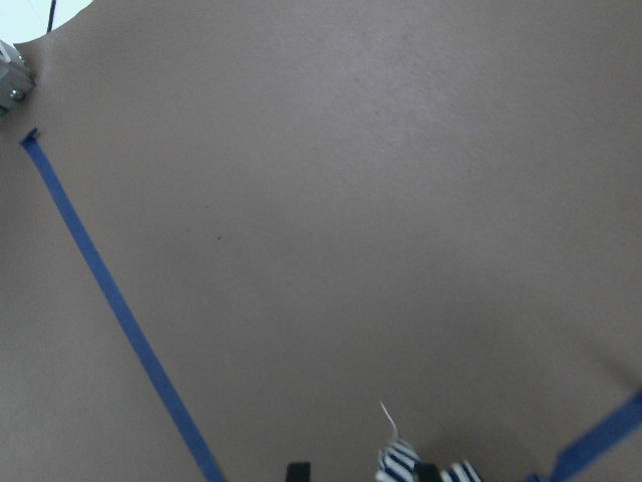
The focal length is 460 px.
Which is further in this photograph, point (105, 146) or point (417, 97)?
point (105, 146)

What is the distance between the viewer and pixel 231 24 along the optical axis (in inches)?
11.90

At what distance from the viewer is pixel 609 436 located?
19.4 cm

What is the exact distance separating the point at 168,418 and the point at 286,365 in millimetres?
75

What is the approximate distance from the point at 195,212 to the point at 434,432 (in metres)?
0.179

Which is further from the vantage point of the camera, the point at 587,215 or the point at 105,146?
the point at 105,146

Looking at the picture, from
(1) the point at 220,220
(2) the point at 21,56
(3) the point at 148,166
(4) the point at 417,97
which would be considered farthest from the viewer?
(2) the point at 21,56

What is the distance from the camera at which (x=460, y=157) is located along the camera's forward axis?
0.782 feet

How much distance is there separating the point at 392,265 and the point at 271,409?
97 mm

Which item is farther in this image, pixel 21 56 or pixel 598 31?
pixel 21 56

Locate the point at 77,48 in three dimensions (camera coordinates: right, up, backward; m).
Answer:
(-0.180, 0.140, -0.340)

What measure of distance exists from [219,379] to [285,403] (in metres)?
0.040

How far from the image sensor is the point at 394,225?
0.791 ft

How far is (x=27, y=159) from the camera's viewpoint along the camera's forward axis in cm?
33.2

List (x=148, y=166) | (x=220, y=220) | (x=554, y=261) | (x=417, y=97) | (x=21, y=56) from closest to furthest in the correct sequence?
(x=554, y=261), (x=417, y=97), (x=220, y=220), (x=148, y=166), (x=21, y=56)

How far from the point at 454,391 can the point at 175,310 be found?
159 millimetres

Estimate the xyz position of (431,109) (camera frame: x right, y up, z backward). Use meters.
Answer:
(0.059, 0.070, -0.249)

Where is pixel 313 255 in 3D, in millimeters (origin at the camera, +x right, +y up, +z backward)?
(-5, -9, -251)

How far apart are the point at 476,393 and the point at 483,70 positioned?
0.163 meters

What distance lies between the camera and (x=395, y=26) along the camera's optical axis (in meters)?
0.266

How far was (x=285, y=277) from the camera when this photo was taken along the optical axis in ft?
0.830

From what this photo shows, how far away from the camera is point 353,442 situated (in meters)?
0.225

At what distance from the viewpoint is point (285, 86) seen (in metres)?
0.280
